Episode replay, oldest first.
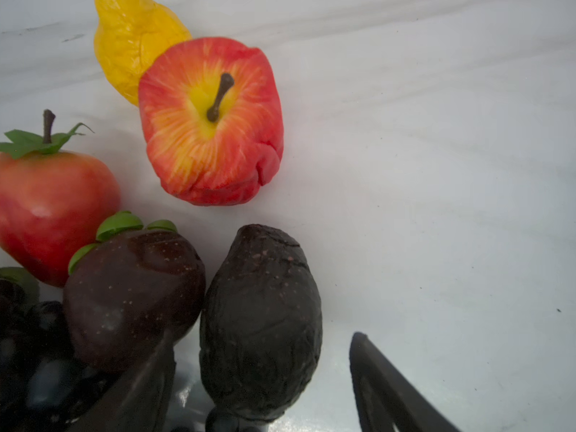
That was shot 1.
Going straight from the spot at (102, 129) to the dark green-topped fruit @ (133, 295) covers 11.8cm.
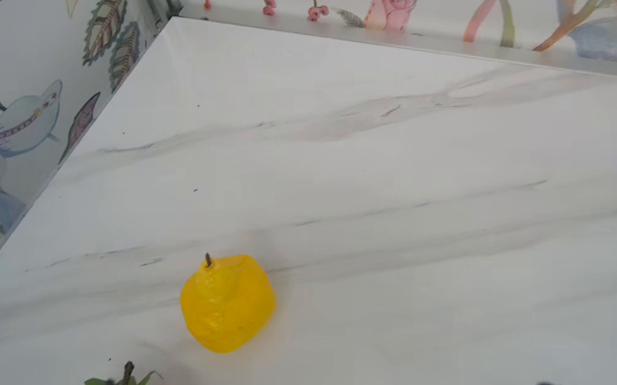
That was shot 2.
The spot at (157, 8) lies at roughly 48.6cm from the camera.
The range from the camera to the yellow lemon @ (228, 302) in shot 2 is 24.1cm.
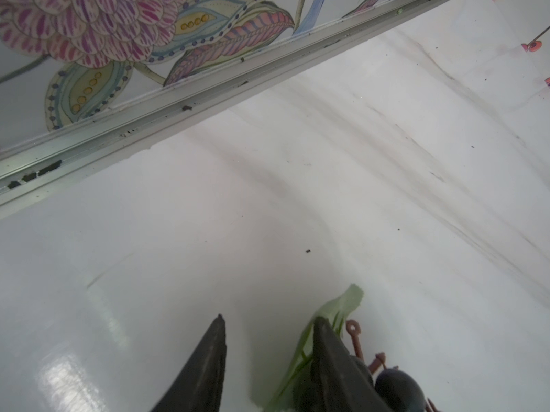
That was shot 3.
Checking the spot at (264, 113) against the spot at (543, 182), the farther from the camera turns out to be the spot at (543, 182).
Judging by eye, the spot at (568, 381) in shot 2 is 24.0cm from the camera.
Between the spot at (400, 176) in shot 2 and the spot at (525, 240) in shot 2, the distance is 9.9cm.
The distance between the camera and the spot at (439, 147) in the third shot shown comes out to 20.1cm.
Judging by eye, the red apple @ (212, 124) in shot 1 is 9.1cm from the camera.
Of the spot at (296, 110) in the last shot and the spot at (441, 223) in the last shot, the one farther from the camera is the spot at (441, 223) in the last shot.
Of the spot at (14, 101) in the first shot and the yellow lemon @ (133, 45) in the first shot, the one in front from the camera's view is the yellow lemon @ (133, 45) in the first shot.
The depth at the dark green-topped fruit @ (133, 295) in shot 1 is 8.8cm.
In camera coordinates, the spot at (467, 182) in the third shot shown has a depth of 20.4cm.
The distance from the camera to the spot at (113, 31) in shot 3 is 12.6cm.
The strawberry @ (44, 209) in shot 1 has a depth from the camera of 9.6cm.
